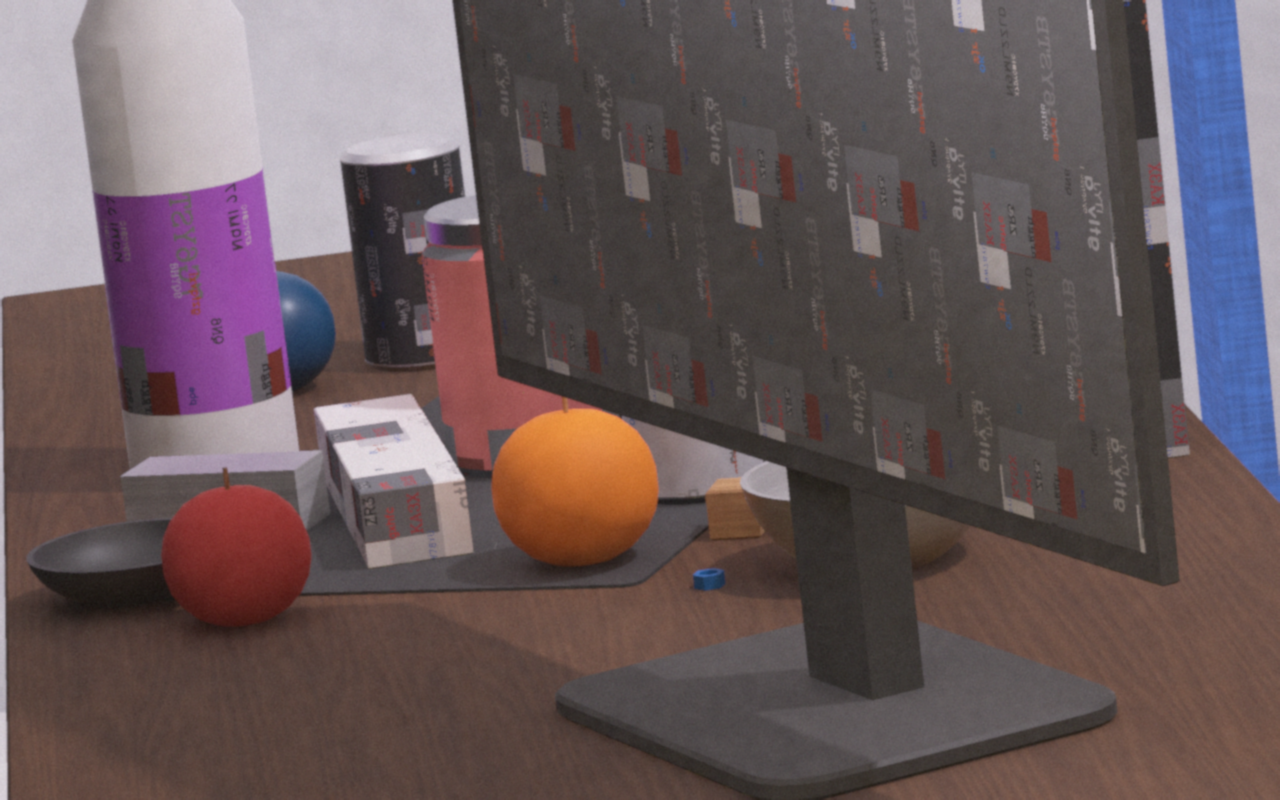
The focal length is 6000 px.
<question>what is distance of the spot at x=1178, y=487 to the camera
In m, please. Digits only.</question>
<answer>2.84</answer>
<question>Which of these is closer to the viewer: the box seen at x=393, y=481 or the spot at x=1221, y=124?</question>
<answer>box seen at x=393, y=481</answer>
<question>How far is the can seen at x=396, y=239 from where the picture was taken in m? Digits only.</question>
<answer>3.28</answer>
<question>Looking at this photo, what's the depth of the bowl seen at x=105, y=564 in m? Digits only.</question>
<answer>2.89</answer>
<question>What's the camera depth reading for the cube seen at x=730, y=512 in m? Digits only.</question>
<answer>2.83</answer>
